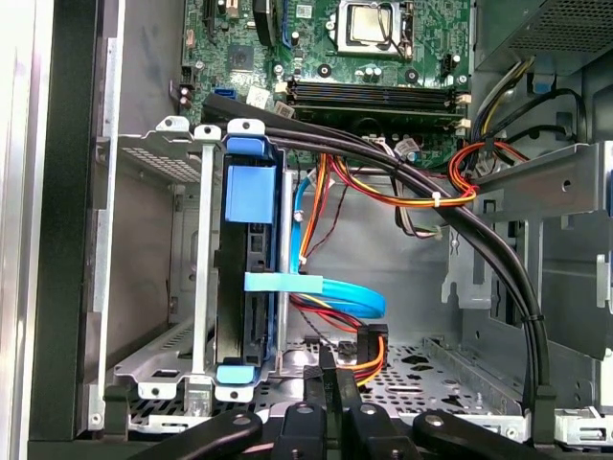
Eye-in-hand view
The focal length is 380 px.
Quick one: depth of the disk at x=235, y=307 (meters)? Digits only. 0.179
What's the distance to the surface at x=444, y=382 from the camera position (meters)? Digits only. 0.234
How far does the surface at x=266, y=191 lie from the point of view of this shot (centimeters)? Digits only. 17.6
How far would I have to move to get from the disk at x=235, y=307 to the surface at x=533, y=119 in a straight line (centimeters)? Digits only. 31.4
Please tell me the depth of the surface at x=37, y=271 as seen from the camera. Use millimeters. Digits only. 156
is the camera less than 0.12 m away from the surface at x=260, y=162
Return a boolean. False
